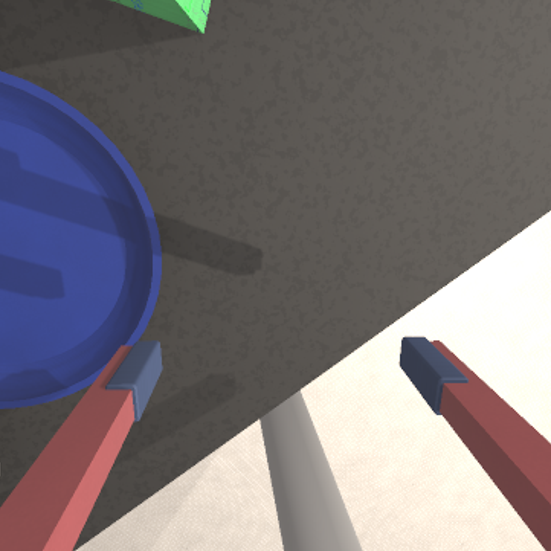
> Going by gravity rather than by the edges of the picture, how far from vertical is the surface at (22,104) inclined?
roughly 55°
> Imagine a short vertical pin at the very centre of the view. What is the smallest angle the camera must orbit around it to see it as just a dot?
roughly 20°
